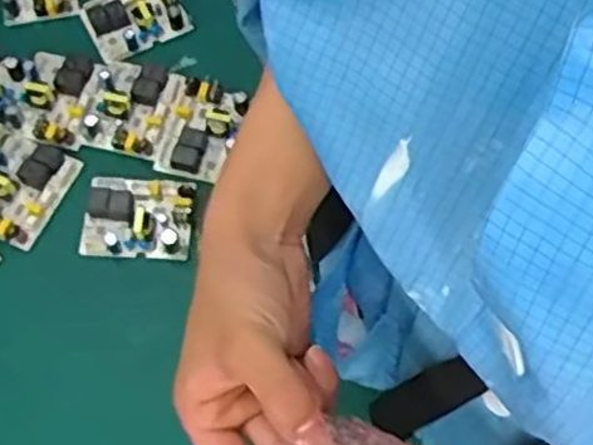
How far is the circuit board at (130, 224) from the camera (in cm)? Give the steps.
Opposite edges: (83, 218), (196, 218)
True size ≈ 8.5 cm
Size in pixels = 196 - 83 = 113 px
Focal length ≈ 810 px
Distance from the camera = focal length × true size / size in pixels = 810 × 8.5 / 113 = 60.9 cm
